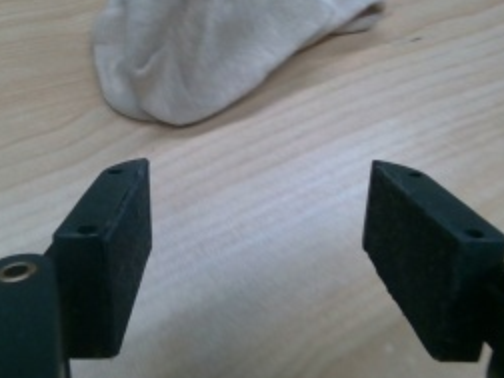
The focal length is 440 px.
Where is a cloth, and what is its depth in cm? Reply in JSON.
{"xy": [223, 3], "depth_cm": 15.4}
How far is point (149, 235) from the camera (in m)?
0.101
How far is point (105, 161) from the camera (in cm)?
15.8
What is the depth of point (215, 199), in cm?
15.1
